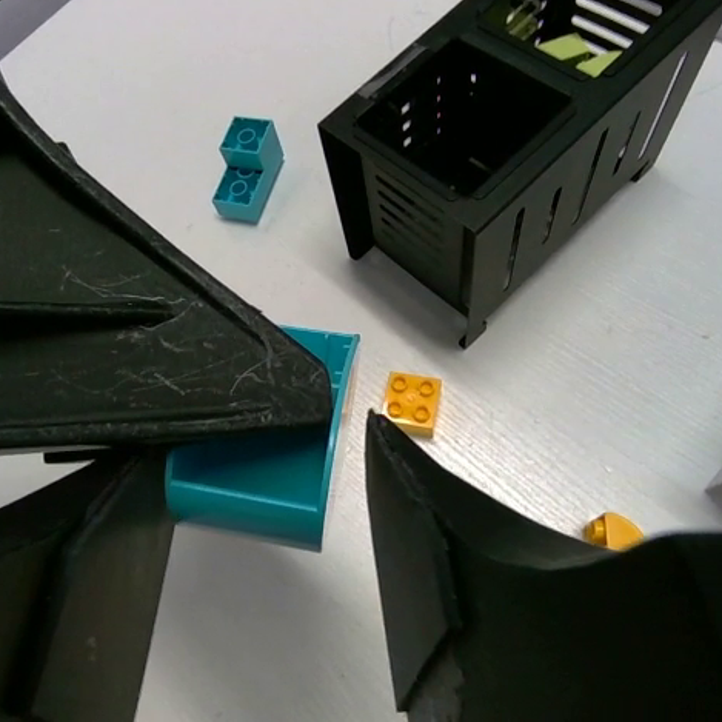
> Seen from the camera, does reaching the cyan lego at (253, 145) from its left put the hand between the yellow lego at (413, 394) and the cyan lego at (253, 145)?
No
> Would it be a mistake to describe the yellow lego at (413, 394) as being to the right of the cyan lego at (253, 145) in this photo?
No
